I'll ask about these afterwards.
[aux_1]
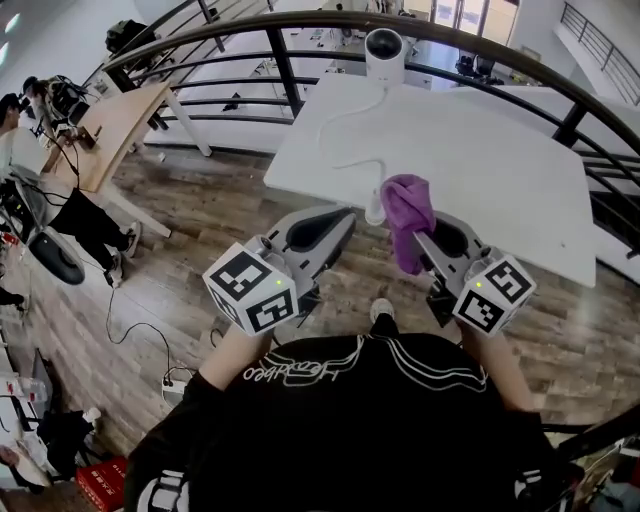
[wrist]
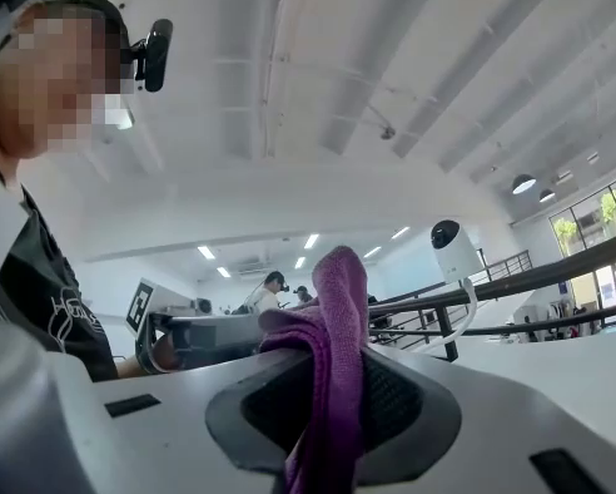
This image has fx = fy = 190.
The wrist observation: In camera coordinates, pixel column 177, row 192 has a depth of 2.6 metres.
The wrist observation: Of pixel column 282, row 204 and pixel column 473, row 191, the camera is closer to pixel column 282, row 204.
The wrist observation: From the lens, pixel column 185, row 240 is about 2.4 metres away.
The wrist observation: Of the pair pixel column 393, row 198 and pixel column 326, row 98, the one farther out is pixel column 393, row 198.
